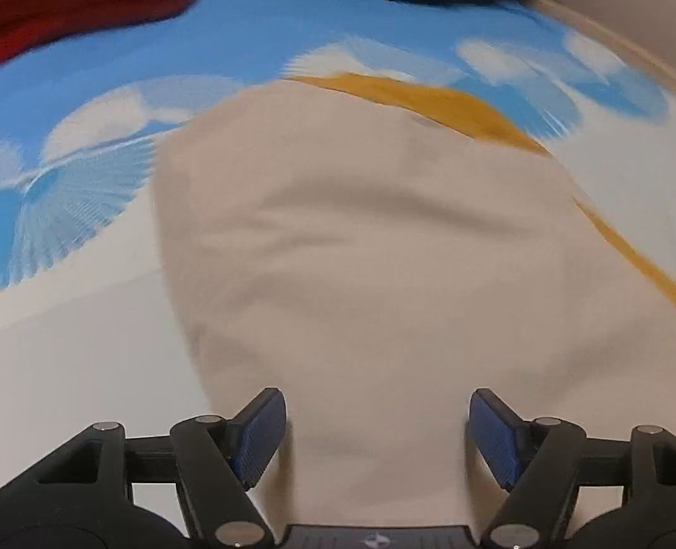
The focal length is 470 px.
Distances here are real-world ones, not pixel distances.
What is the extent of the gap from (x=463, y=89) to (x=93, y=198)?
456 millimetres

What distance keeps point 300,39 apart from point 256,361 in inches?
23.80

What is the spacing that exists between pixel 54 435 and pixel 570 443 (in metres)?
0.258

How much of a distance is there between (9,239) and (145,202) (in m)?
0.130

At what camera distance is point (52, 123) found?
46.1 centimetres

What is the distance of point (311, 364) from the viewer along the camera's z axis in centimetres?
17.1

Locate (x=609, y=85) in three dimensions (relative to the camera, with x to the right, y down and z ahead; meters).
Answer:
(0.471, -0.341, 0.678)

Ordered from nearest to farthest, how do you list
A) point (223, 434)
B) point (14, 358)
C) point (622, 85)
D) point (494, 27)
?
point (223, 434), point (14, 358), point (622, 85), point (494, 27)

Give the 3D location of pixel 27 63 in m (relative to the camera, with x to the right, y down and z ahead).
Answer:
(-0.518, -0.344, 0.585)

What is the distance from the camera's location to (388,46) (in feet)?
2.126

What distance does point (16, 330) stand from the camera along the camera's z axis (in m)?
0.265

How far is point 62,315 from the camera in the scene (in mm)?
277

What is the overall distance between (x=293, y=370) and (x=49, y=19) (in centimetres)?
81.0

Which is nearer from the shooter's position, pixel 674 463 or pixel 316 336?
pixel 674 463

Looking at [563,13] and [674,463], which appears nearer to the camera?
[674,463]

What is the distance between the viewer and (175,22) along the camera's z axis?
2.267 feet

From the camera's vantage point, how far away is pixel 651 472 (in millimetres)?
67

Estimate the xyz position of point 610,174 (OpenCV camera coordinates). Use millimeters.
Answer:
(309, -117, 461)

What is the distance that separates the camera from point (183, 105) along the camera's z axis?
1.608 feet

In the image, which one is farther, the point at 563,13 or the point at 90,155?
the point at 563,13

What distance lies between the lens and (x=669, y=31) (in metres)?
0.943

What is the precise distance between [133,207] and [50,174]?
131 mm

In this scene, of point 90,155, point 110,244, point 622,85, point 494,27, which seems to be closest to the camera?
point 110,244
